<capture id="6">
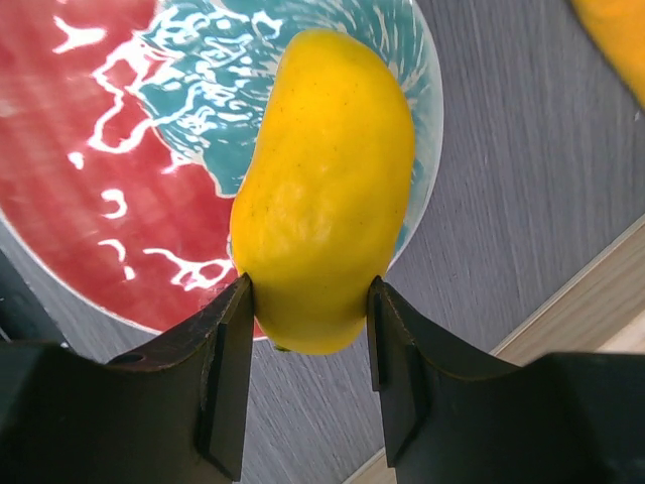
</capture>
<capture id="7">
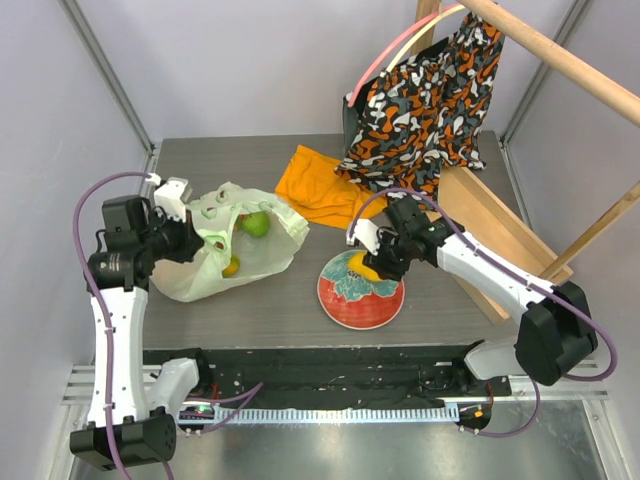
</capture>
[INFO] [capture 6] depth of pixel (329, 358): 270 millimeters
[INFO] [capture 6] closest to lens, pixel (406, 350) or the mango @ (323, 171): Pixel (406, 350)
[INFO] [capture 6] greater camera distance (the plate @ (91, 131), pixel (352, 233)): The plate @ (91, 131)
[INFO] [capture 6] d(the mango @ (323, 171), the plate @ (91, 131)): 130 millimeters
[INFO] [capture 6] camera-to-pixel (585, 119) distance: 228 millimeters
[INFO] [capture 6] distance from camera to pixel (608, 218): 255 millimeters
